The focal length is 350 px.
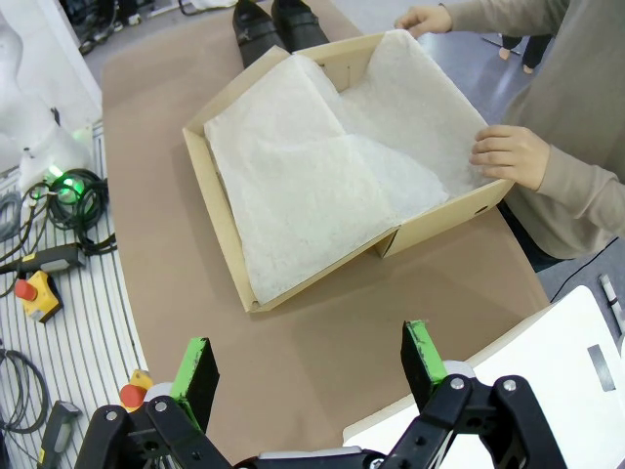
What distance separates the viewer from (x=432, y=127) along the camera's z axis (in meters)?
0.53

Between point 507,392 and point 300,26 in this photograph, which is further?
point 300,26

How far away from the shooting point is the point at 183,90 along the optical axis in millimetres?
639

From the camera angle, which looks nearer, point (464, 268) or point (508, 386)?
point (508, 386)

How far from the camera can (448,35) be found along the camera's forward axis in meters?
2.16

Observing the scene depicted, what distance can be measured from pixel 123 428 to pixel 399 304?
1.413 feet

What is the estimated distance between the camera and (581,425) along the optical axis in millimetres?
320

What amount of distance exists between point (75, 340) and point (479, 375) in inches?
27.66

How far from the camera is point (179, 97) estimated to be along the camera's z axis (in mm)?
631

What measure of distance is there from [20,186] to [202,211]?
501 mm

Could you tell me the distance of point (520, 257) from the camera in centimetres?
49.8

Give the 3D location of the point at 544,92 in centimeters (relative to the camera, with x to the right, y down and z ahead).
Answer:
(38.1, -24.7, 45.7)

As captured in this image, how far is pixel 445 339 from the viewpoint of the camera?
0.45m

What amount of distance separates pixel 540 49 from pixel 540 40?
0.242ft

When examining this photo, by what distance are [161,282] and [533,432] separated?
1.653ft

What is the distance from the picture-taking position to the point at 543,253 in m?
0.63

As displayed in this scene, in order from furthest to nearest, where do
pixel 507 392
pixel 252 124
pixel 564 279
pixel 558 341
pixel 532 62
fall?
pixel 532 62 > pixel 564 279 > pixel 252 124 > pixel 558 341 > pixel 507 392

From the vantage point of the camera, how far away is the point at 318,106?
0.46 meters

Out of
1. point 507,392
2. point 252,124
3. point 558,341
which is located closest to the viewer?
point 507,392

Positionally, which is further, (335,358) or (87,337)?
(87,337)

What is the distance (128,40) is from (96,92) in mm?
776

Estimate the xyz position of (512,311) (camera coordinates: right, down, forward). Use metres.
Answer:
(0.298, 0.103, 0.465)

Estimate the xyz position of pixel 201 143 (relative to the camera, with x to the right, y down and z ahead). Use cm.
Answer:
(-18.8, -16.7, 56.2)
